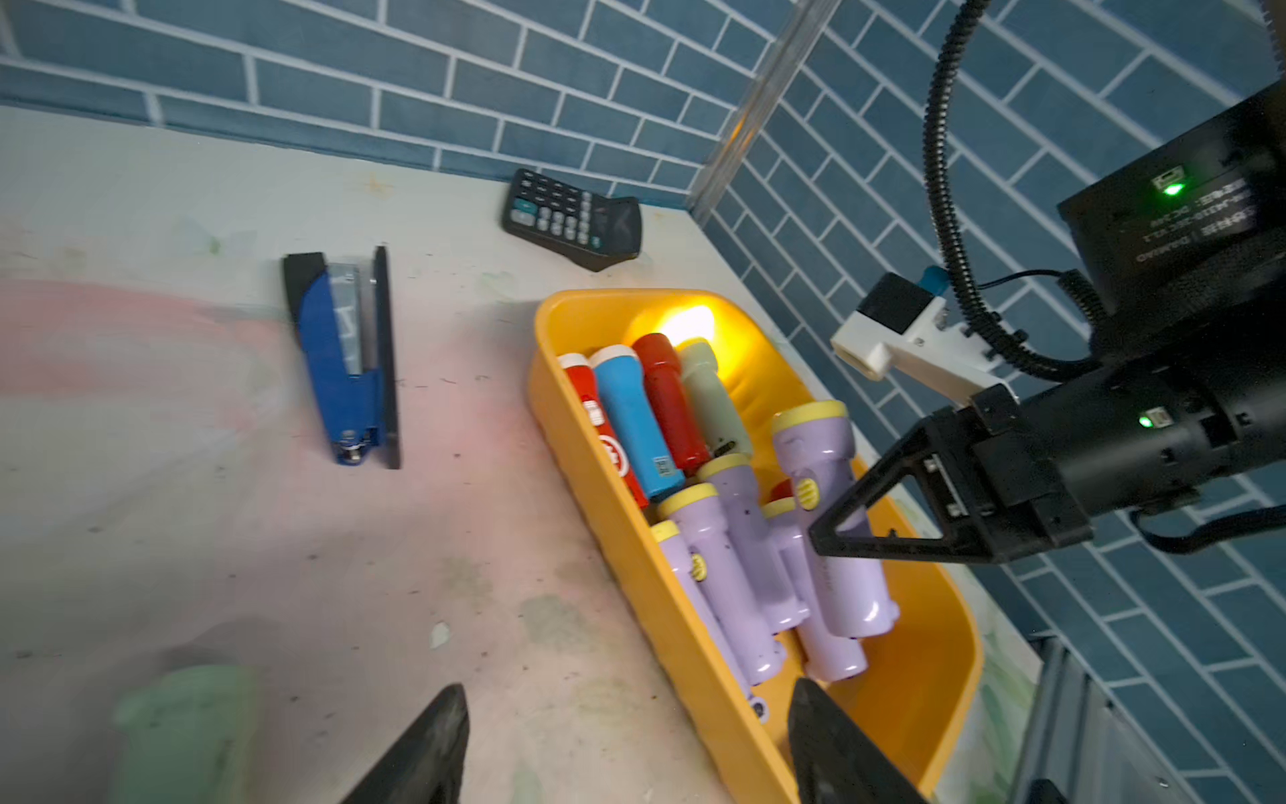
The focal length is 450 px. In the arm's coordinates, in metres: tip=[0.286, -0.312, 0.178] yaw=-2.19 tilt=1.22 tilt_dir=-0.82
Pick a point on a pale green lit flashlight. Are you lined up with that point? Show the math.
Pale green lit flashlight: at (711, 396)
Where the gripper would land if it went straight down: (461, 769)
Error right in the picture ≈ 0.144 m
Error up in the picture ≈ 0.245 m
Picture right, in the arm's axes = (cos(yaw), sin(yaw)) = (cos(-2.19), sin(-2.19)) = (-0.580, -0.814)
Picture up, in the arm's axes = (-sin(yaw), cos(yaw)) = (0.814, -0.580)
Move = error right * picture right + error up * picture up = 0.144 * (-0.580, -0.814) + 0.245 * (0.814, -0.580) = (0.116, -0.259) m
Target = tip + move = (0.286, -0.312) + (0.116, -0.259) = (0.402, -0.571) m
Length of the move = sqrt(0.116^2 + (-0.259)^2) = 0.284 m
Lined up (within 0.02 m)? 0.284 >= 0.02, so no
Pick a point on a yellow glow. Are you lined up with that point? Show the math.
Yellow glow: at (684, 323)
Where the gripper would land if it went straight down: (461, 769)
Error right in the picture ≈ 0.119 m
Error up in the picture ≈ 0.316 m
Picture right, in the arm's axes = (cos(yaw), sin(yaw)) = (cos(-2.19), sin(-2.19)) = (-0.580, -0.814)
Picture up, in the arm's axes = (-sin(yaw), cos(yaw)) = (0.814, -0.580)
Move = error right * picture right + error up * picture up = 0.119 * (-0.580, -0.814) + 0.316 * (0.814, -0.580) = (0.188, -0.280) m
Target = tip + move = (0.286, -0.312) + (0.188, -0.280) = (0.474, -0.592) m
Length of the move = sqrt(0.188^2 + (-0.280)^2) = 0.337 m
Lined up (within 0.02 m)? 0.337 >= 0.02, so no
